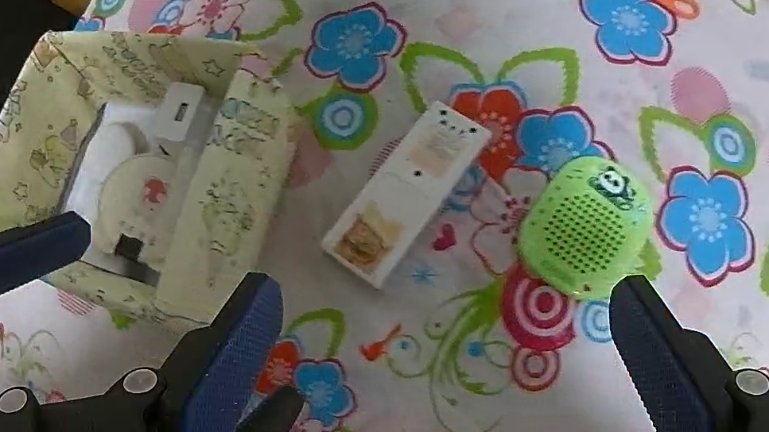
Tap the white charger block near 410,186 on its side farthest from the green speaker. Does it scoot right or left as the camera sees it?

Right.

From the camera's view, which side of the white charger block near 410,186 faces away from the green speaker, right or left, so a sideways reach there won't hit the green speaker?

Left.

